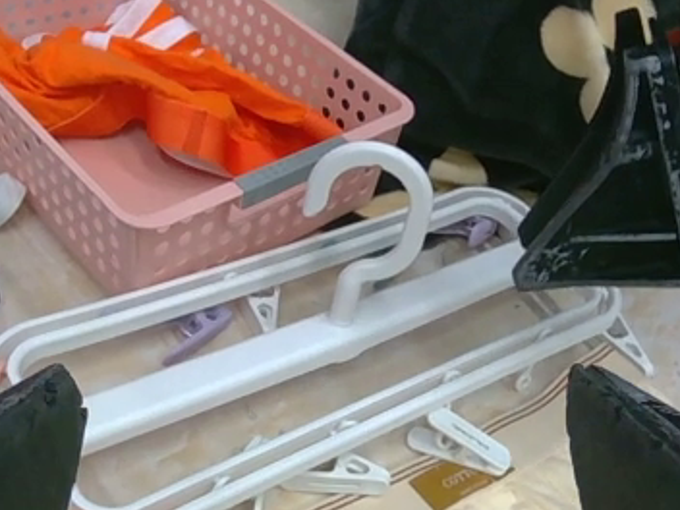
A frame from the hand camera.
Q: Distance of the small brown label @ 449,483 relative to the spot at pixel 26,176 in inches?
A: 11.7
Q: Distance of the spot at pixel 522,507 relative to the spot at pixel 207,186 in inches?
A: 10.9
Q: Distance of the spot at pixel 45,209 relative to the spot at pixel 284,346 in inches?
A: 6.7
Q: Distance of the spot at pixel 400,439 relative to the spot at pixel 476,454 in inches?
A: 1.6
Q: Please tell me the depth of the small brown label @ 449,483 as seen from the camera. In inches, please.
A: 16.9
